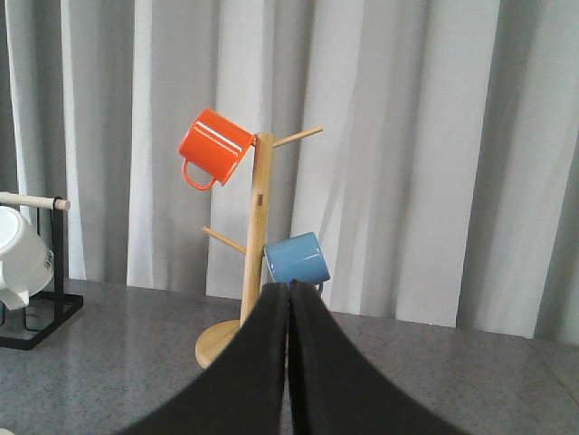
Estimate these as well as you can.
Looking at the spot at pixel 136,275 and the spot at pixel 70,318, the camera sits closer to the spot at pixel 70,318.
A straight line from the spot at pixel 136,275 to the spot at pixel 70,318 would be 0.136 meters long.
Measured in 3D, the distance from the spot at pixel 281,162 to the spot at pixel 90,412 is 0.416 meters.
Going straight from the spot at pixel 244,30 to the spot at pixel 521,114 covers 0.411 meters.
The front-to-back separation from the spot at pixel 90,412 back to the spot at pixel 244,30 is 0.188 meters.
